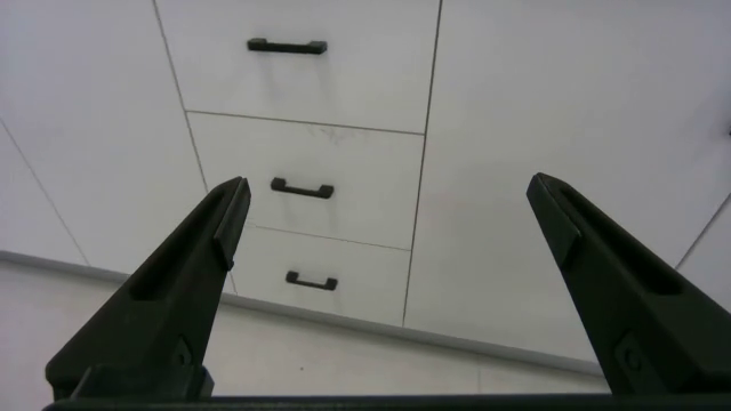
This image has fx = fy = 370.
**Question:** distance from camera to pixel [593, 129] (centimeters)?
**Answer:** 46.0 centimeters

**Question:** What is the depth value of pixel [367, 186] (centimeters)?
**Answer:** 56.8 centimeters

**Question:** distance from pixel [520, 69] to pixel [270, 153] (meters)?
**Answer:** 0.361 meters

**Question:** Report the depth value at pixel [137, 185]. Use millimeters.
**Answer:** 670 millimeters

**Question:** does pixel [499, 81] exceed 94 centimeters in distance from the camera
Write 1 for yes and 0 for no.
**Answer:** 0

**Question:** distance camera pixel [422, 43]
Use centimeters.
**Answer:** 44.1 centimeters

